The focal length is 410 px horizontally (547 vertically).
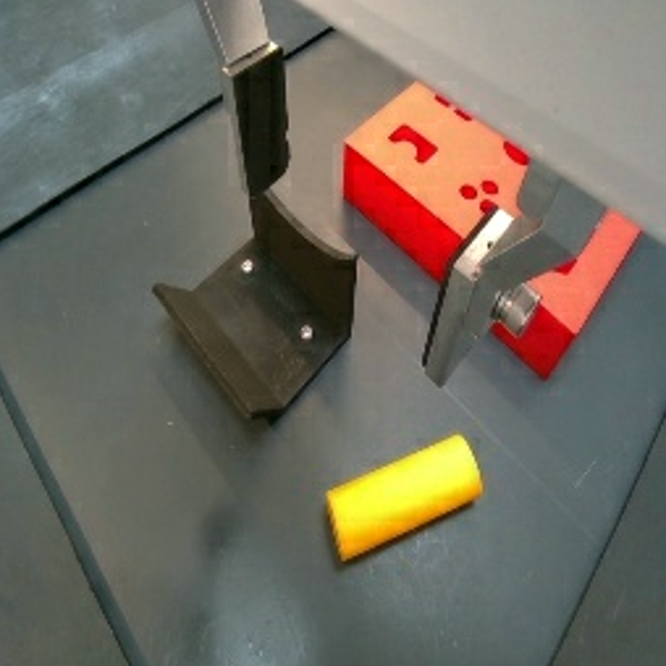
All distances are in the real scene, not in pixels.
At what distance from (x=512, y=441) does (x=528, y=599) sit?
81 millimetres

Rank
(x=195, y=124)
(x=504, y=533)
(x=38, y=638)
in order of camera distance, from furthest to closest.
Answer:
(x=195, y=124) > (x=504, y=533) > (x=38, y=638)

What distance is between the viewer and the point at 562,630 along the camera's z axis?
253 millimetres

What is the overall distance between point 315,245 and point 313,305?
0.170 feet

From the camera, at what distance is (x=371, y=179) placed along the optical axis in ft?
1.235

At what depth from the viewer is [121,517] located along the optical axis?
0.903 feet

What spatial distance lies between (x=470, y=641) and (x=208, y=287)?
0.913 ft

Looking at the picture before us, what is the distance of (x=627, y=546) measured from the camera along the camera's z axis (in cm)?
26.1

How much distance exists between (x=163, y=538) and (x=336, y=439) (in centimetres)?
12.9

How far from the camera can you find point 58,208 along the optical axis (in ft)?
1.316

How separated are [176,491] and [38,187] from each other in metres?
0.283

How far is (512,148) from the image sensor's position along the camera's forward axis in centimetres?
40.0

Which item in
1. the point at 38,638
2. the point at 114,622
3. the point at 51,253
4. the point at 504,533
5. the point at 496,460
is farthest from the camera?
the point at 51,253

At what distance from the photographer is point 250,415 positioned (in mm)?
272

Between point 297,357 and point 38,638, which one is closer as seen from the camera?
point 38,638

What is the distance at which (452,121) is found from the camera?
39.4 cm

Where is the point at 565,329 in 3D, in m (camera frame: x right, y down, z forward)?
(0.166, -0.002, 0.294)

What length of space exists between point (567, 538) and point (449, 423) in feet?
0.310

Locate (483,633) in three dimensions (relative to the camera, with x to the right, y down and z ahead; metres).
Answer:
(0.093, 0.139, 0.251)

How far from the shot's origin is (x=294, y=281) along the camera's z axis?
356 millimetres

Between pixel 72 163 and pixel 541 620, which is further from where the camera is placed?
pixel 72 163

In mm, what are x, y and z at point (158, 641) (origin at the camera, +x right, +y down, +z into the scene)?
(-106, 141, 245)

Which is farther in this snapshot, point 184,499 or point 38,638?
point 184,499
